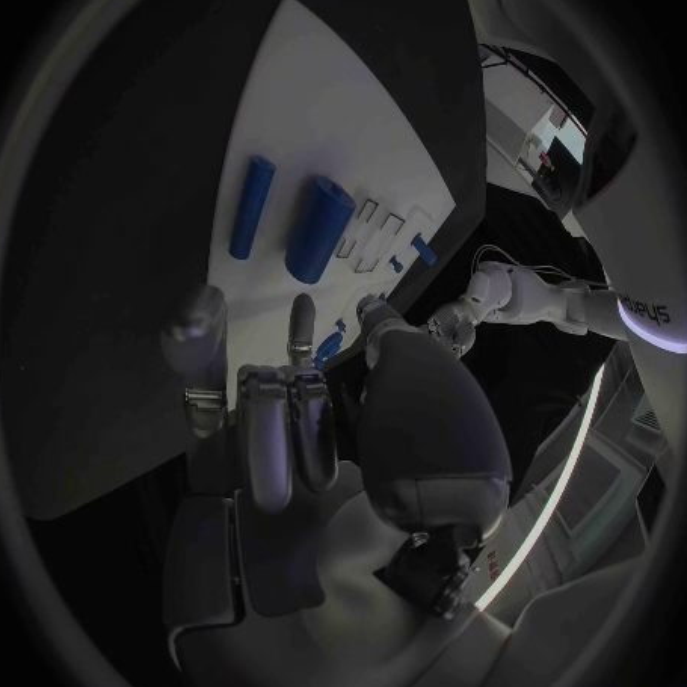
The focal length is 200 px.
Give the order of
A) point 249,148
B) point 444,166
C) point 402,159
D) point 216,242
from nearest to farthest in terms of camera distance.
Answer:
point 249,148
point 216,242
point 402,159
point 444,166

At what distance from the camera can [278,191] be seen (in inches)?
4.47

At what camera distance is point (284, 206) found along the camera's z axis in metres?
0.125

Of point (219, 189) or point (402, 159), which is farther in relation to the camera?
point (402, 159)

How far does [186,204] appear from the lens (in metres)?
0.081

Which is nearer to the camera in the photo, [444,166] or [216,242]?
[216,242]

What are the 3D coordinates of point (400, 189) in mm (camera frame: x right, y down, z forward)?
(63, -134, 193)

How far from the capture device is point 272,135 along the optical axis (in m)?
0.084

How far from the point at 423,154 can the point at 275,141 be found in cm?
16.4

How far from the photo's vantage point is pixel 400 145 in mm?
147

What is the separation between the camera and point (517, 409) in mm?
814

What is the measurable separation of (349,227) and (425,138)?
0.365 ft

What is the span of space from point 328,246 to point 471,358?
984 millimetres

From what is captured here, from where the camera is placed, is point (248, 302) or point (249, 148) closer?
point (249, 148)

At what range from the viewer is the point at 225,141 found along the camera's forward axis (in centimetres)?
7.4

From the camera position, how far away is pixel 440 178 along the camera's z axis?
22.7cm

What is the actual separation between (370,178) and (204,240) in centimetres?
13.8

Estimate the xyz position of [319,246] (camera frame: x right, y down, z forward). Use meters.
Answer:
(-0.016, -0.053, 0.133)

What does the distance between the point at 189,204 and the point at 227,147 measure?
0.032m

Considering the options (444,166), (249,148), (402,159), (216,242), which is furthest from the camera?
(444,166)

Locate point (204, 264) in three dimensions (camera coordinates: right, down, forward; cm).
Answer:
(-9.4, -4.3, 11.6)

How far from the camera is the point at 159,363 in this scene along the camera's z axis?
0.445 ft

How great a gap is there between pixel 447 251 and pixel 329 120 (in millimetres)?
576
